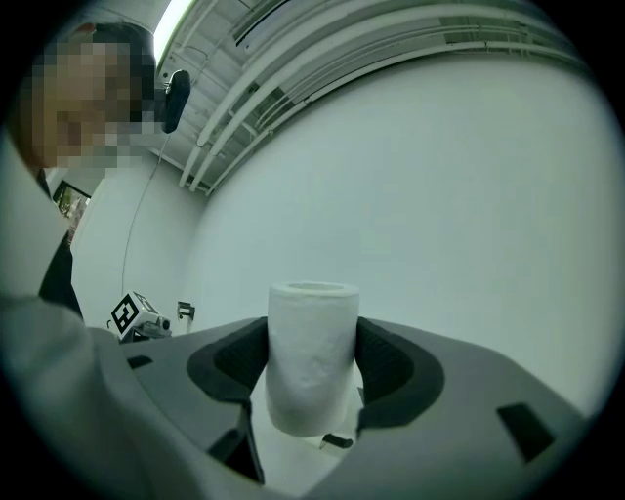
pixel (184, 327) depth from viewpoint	89 cm.
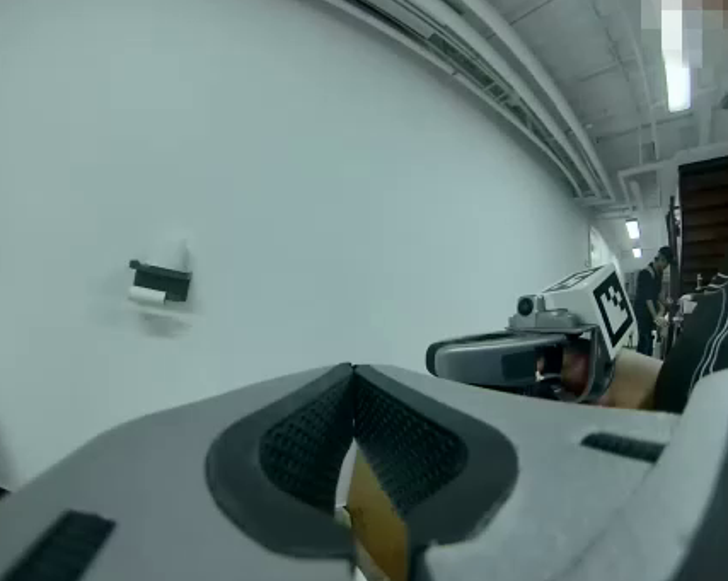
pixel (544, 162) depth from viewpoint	212 cm.
